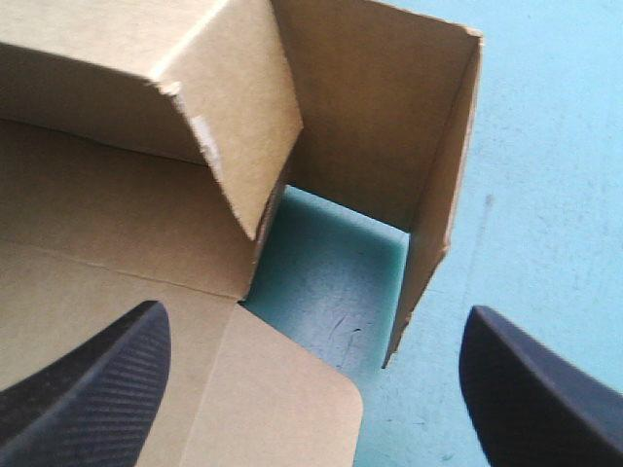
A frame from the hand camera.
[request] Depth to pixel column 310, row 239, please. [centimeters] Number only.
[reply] 35.9
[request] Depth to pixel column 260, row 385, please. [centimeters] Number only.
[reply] 29.9
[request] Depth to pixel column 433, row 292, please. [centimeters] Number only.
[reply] 33.9
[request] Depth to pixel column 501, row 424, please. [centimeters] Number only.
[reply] 10.0
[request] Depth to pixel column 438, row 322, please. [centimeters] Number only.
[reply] 32.8
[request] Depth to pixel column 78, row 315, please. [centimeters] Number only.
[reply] 31.5
